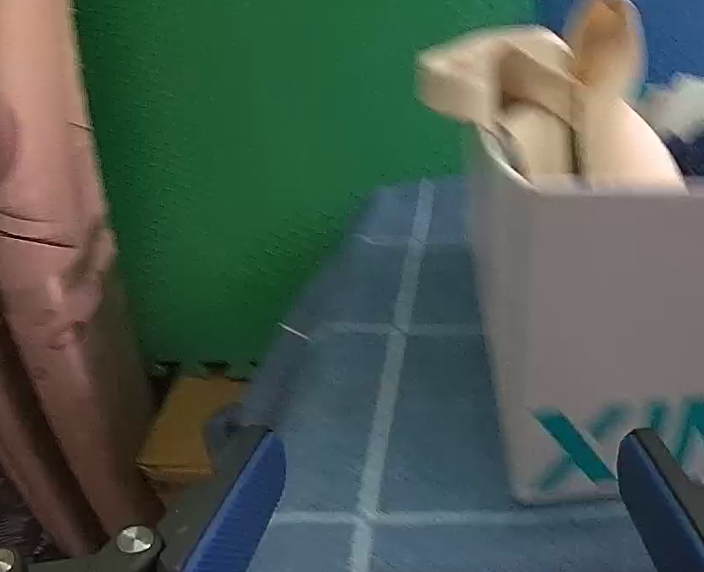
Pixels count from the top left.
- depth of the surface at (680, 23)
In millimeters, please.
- Its depth is about 452 mm.
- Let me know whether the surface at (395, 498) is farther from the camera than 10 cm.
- yes
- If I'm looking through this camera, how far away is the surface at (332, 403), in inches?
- 9.3 in or so.
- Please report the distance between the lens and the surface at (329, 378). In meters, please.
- Maybe 0.254 m.
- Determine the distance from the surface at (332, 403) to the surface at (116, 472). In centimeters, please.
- Roughly 42.8 cm in a straight line.
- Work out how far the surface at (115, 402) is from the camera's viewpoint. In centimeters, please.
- That's 54.4 cm.
